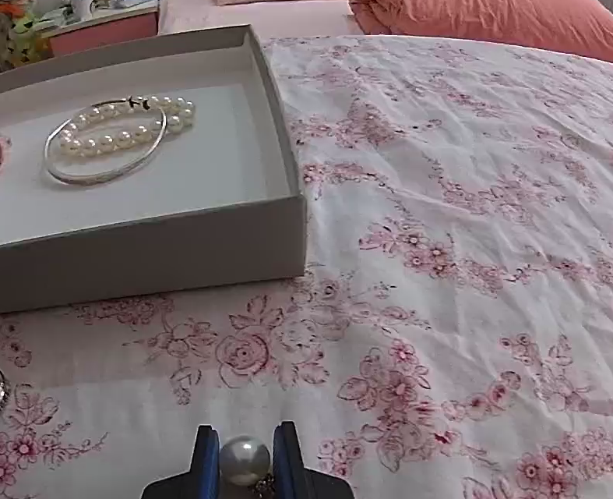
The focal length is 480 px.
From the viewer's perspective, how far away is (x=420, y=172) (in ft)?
0.728

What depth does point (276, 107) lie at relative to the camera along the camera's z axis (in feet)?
0.676

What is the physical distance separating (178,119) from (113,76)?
92 millimetres

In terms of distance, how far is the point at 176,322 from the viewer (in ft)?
0.510

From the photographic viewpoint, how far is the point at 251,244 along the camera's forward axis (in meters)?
0.154

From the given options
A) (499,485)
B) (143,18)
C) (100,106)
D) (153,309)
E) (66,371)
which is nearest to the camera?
(499,485)

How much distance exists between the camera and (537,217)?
20.2 centimetres

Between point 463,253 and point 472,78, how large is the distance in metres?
0.197

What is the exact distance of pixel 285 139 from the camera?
18.4cm

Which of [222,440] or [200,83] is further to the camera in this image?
[200,83]

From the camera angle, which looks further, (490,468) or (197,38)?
(197,38)

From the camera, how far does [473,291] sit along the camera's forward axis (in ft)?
0.550

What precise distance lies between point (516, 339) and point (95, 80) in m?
0.294

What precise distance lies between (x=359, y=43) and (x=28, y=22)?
194.1 centimetres

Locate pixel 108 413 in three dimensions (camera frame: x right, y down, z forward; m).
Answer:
(-0.059, 0.048, 0.129)

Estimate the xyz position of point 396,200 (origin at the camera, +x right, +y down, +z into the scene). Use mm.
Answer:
(39, -21, 206)

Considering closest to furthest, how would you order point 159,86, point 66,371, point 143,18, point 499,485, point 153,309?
point 499,485 < point 66,371 < point 153,309 < point 159,86 < point 143,18

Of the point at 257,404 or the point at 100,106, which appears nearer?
the point at 257,404

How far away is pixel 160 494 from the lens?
0.269ft

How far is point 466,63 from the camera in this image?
0.348 metres

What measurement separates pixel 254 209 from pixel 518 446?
106 mm

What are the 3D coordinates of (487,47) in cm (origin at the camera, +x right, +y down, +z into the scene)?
(16.4, -18.4, 38.5)

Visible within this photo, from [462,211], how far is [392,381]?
9.3cm
